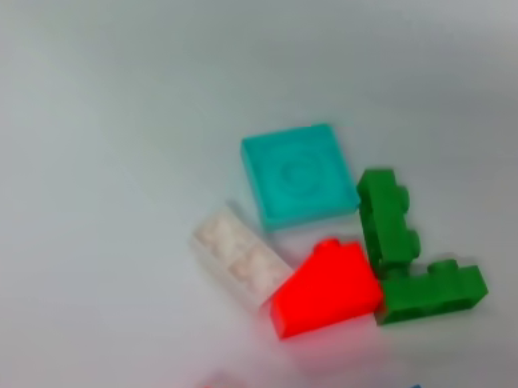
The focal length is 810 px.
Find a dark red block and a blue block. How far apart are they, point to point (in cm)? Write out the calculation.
Dark red block: pixel (335, 288), depth: about 24.1 cm
Blue block: pixel (299, 178), depth: about 26.4 cm
Offset across the image: about 3.2 cm
Depth offset = 26.4 - 24.1 = 2.3 cm
Distance = sqrt(offset across the image^2 + depth offset^2) = sqrt(3.2^2 + 2.3^2) = 3.9 cm
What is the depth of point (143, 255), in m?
0.260
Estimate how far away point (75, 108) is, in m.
0.288
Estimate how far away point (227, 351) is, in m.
0.246
